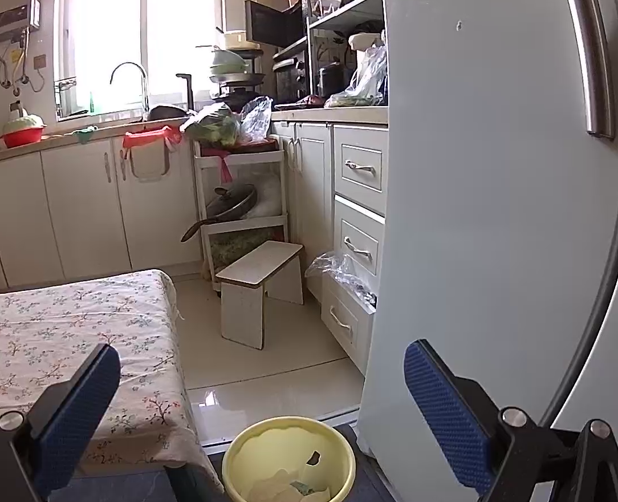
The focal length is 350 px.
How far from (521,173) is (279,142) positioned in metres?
1.219

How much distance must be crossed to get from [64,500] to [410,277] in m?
0.913

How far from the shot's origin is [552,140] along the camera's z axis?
0.263 meters

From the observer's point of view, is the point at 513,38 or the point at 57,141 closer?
the point at 513,38

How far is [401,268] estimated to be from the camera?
0.546 metres

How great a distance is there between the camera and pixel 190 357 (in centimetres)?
112.1

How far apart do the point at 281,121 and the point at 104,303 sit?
1.082 m

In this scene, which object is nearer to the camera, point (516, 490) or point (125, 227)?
point (516, 490)

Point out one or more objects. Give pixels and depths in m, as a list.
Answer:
- nearby yellow bin (288, 483): 0.602 m

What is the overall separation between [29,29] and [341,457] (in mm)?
2475

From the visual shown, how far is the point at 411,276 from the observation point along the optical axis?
20.66 inches

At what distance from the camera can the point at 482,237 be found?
0.381 m

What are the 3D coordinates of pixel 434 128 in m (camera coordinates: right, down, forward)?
(0.169, -0.159, 0.422)

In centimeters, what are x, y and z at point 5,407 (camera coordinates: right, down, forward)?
(-42.3, 23.0, 32.0)

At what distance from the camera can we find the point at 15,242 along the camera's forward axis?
4.200 feet

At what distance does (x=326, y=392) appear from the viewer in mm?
996

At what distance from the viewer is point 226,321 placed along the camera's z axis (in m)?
1.216

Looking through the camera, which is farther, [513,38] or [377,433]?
[377,433]
